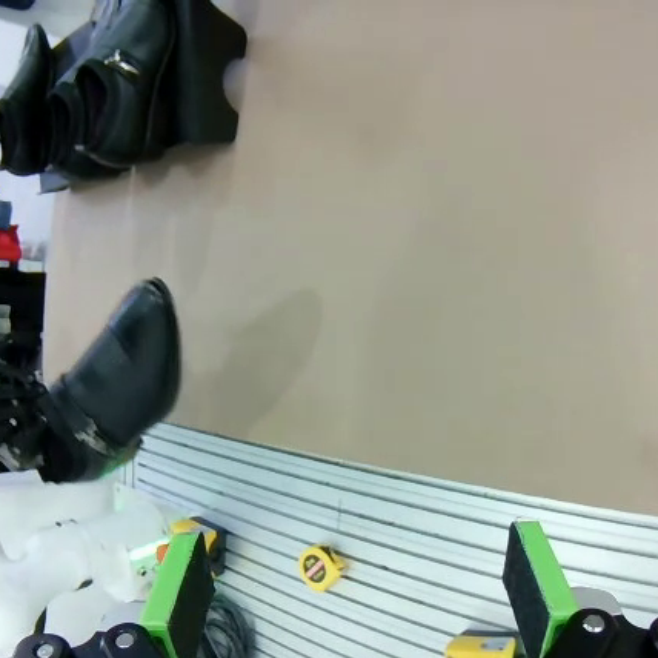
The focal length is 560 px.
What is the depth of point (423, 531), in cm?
64.5
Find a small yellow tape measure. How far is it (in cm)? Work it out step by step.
Pixel: (320, 564)
Edges: (304, 551), (334, 582)
Apparent size = sqrt((334 - 304)**2 + (582 - 551)**2) = 43 px
Real size ~ 5.8 cm
Depth = focal length * real size / apparent size = 560 * 5.8 / 43 = 75.5 cm
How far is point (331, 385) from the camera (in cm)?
54.8
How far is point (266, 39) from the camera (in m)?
0.59
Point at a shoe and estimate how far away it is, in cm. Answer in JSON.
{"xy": [19, 111], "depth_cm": 68.3}
